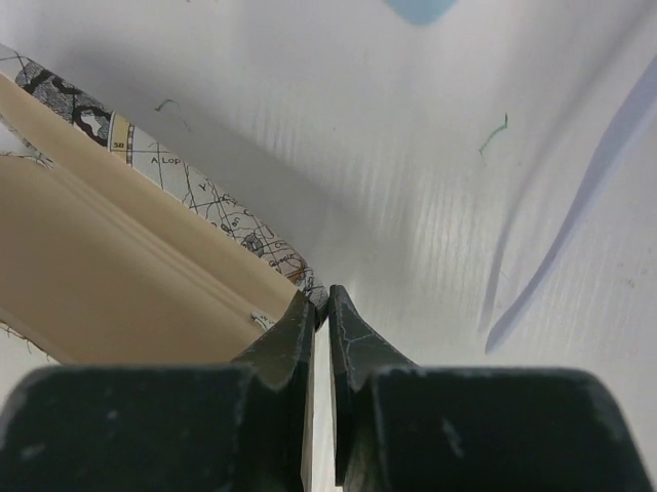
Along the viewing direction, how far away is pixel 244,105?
About 16.4 cm.
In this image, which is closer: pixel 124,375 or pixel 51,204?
That would be pixel 124,375.
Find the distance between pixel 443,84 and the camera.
I'd estimate 15.3 cm.
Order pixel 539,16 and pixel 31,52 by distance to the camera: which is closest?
Going with pixel 539,16.
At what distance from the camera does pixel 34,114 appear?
That's 13.1 cm.
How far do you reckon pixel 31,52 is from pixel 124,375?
My estimate is 19.8 cm.
